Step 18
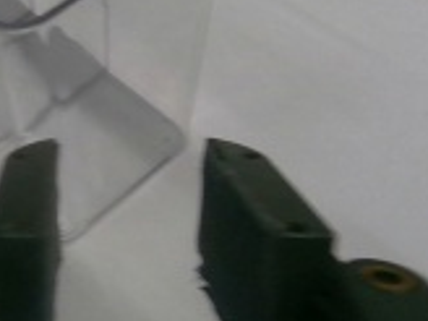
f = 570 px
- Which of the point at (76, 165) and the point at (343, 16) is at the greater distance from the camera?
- the point at (343, 16)
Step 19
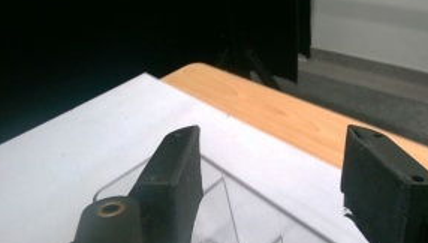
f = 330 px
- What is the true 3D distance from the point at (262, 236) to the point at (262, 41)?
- about 122.1 centimeters
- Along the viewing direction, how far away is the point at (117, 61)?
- about 105.3 centimeters
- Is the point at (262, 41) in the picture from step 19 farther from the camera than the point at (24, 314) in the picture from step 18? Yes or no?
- yes
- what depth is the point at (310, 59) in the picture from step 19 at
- about 189.1 centimeters
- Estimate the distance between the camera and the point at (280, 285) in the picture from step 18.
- about 7.9 centimeters
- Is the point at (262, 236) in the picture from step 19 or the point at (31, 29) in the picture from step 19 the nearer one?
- the point at (262, 236) in the picture from step 19
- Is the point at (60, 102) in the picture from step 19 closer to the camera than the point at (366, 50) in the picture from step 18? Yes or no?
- no
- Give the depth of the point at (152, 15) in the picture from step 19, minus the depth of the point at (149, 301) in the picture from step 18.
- 93.7 centimeters
